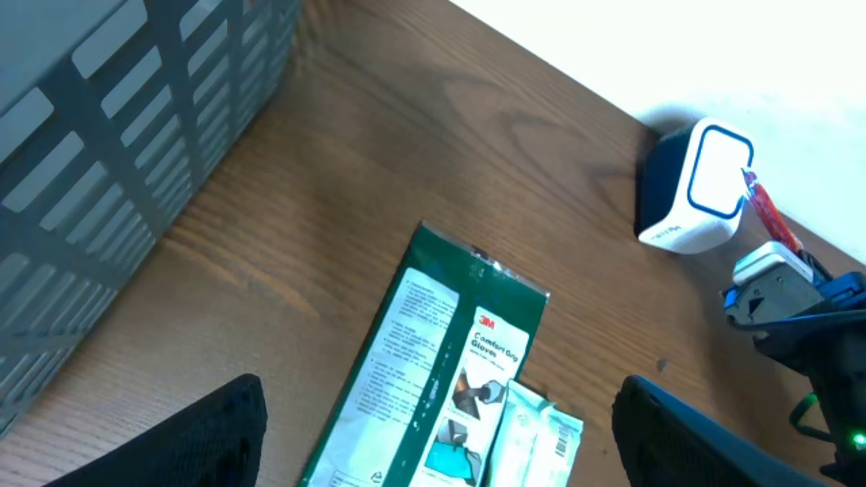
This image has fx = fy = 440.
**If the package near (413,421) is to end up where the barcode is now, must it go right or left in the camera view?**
right

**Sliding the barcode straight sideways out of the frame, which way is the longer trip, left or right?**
left

